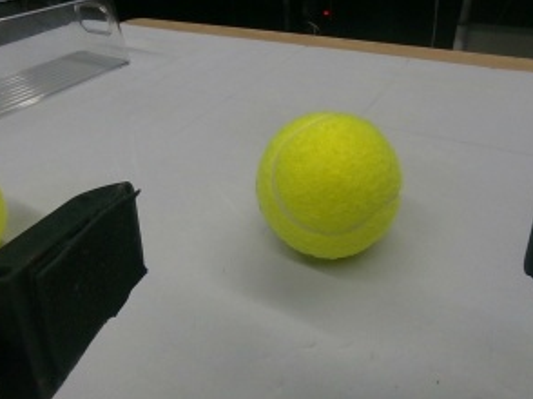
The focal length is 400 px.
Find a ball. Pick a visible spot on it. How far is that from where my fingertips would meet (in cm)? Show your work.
Where the fingertips would meet: at (331, 207), depth ≈ 11.2 cm
Ball: at (329, 185), depth ≈ 15.1 cm
Forward = object depth − fingertip depth = 15.1 − 11.2 = 3.9 cm
Right of the fingertips ≈ 0.2 cm
Down from the fingertips ≈ -0.6 cm
Total distance = √(forward² + right² + down²) = √(3.9² + 0.2² + (-0.6)²) = 4.0 cm
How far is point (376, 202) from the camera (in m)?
0.157
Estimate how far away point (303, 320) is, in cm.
16.6
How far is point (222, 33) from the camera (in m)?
0.511
